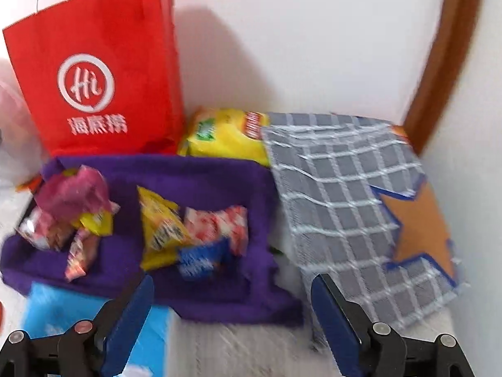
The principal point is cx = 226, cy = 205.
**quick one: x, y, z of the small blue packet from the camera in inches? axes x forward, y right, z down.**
[9.6, -1.3, 2.0]

